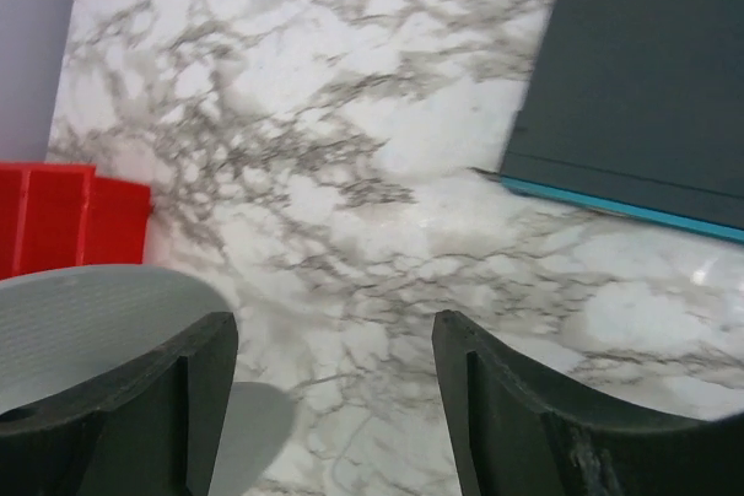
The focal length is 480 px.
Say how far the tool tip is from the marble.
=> 0.325 meters
